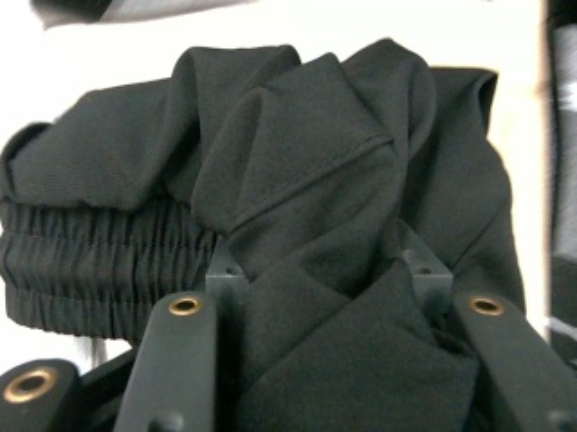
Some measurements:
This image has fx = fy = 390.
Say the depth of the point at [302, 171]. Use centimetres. 9 cm
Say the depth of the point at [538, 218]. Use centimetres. 21 cm
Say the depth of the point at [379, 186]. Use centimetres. 9 cm
